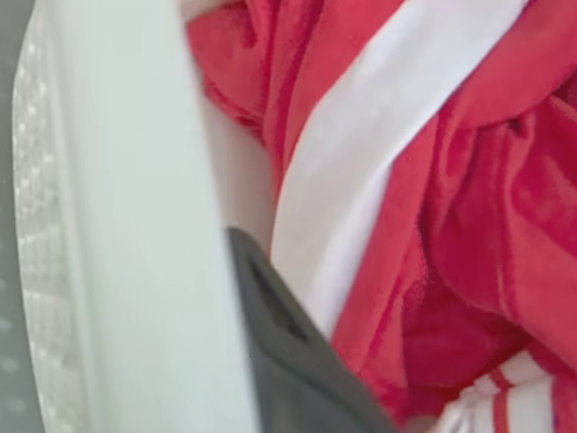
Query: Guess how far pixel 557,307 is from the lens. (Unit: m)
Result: Pixel 557,307 lies at roughly 0.172 meters from the camera.
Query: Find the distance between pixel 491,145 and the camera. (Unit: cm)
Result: Looking through the camera, pixel 491,145 is about 17.8 centimeters away.
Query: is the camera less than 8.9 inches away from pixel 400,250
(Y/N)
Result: Y
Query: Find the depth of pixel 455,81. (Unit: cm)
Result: Seen from the camera, pixel 455,81 lies at a depth of 17.2 centimeters.
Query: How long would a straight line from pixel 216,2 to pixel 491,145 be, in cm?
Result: The distance from pixel 216,2 to pixel 491,145 is 7.5 centimeters.
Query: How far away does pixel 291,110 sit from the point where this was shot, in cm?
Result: Measured from the camera, pixel 291,110 is 17.5 centimeters away.
